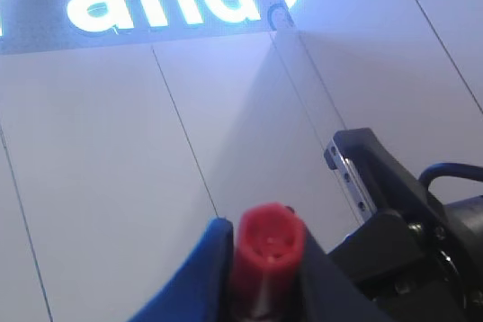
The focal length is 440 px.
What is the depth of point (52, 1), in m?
1.698
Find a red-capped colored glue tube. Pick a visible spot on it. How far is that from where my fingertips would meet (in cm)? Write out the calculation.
Where the fingertips would meet: at (257, 252), depth ≈ 12.0 cm
Red-capped colored glue tube: at (269, 251), depth ≈ 7.9 cm
Ahead = object depth - fingertip depth = 7.9 - 12.0 = -4.1 cm
Right of the fingertips ≈ 0.1 cm
Down from the fingertips ≈ -1.1 cm
Distance = √(ahead² + right² + down²) = √((-4.1)² + 0.1² + (-1.1)²) = 4.2 cm
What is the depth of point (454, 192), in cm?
104.8
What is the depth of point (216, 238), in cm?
10.4
